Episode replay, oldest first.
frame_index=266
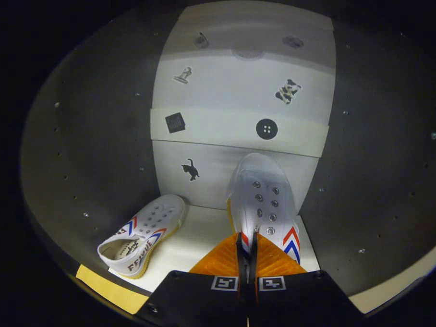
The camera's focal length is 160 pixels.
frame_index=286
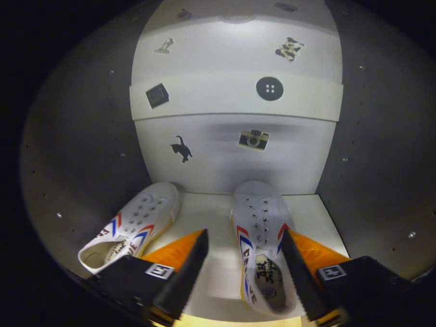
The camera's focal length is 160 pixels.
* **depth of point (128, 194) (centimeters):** 24.4
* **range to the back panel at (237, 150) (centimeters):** 24.9
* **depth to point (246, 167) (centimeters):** 26.2
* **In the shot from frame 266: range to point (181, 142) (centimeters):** 30.7
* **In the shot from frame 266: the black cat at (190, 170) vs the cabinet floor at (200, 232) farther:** black cat
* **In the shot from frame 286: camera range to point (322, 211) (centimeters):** 21.4
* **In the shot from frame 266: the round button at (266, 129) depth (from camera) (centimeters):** 26.6
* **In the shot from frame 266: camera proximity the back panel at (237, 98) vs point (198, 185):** back panel at (237, 98)
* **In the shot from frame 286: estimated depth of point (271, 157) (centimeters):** 24.4
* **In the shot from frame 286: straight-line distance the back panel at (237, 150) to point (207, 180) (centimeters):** 8.6
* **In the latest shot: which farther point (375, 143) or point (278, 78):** point (278, 78)
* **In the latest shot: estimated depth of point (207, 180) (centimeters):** 28.9
